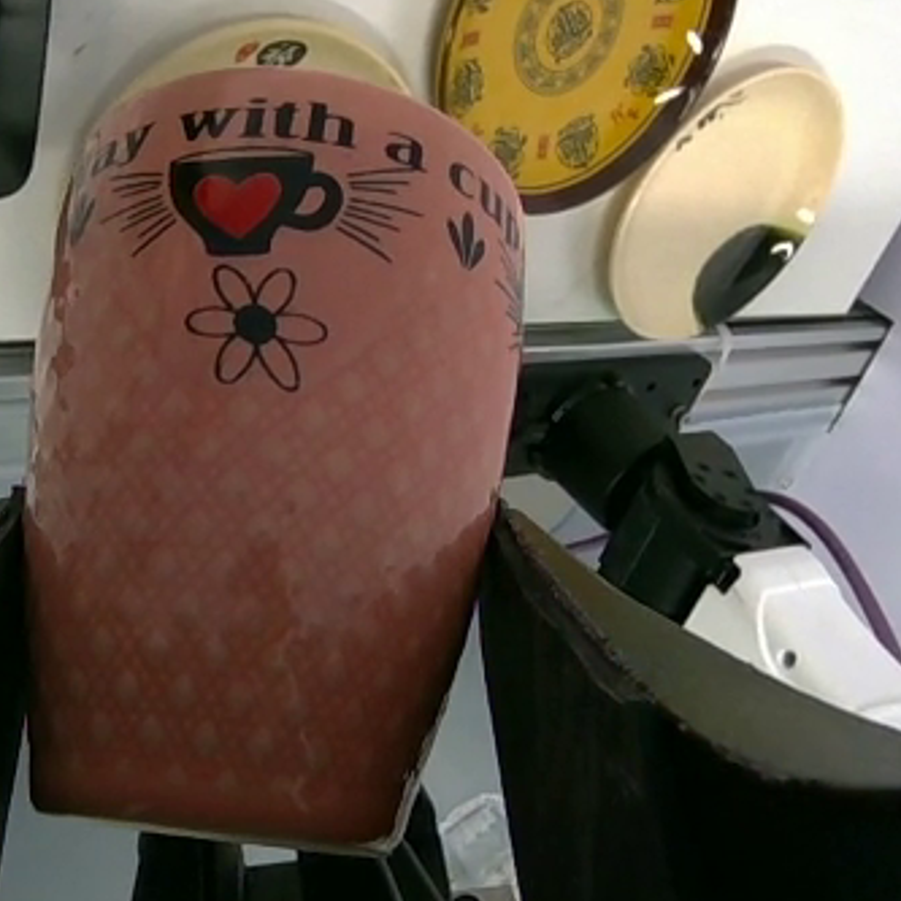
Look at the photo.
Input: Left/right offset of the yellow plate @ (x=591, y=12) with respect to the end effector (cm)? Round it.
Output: Right: 12 cm
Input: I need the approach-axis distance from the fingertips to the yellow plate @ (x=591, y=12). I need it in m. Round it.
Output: Roughly 0.31 m
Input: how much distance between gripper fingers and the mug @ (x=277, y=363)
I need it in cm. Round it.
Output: Roughly 4 cm
